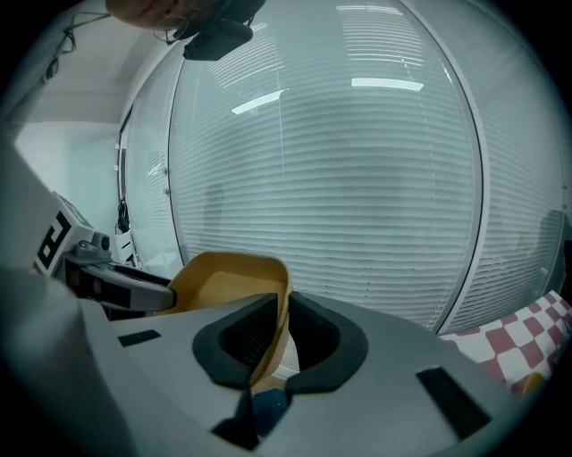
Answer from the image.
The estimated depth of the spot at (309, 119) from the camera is 260mm.
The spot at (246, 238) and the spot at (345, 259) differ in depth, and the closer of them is the spot at (345, 259).
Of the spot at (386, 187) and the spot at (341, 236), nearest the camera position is the spot at (386, 187).
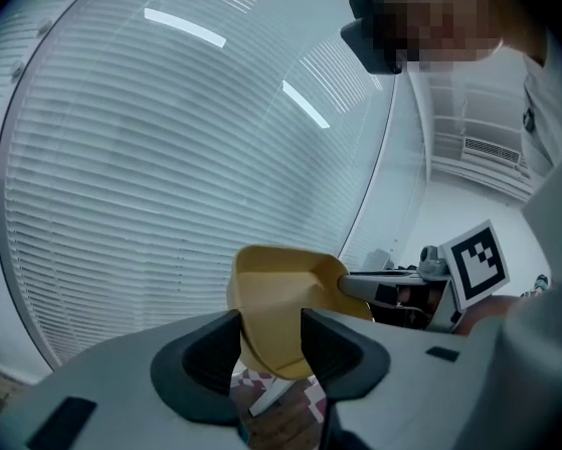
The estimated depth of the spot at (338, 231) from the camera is 602mm.
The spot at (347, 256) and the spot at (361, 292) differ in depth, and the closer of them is the spot at (361, 292).
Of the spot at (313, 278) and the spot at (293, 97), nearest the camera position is the spot at (313, 278).
